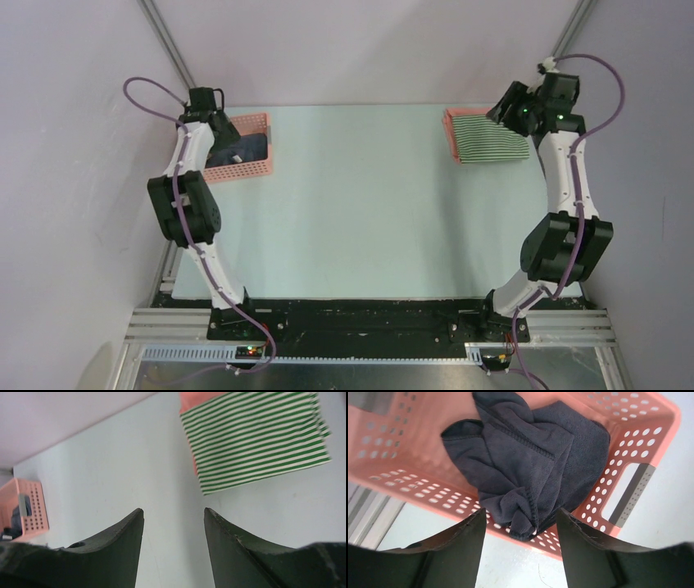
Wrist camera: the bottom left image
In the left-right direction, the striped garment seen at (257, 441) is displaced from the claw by 14 centimeters right.
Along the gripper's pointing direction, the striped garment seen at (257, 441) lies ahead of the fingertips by 18 centimeters.
